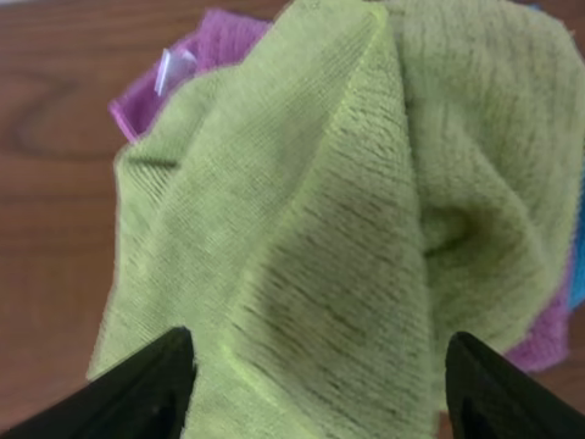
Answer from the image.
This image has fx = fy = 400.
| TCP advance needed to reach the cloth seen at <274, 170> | 0.052 m. |
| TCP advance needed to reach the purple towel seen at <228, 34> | 0.142 m. |
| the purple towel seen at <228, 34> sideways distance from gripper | 0.045 m to the left. |
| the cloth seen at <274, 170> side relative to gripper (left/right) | Left. |
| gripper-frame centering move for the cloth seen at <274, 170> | 0.014 m to the left, then 0.031 m up. |
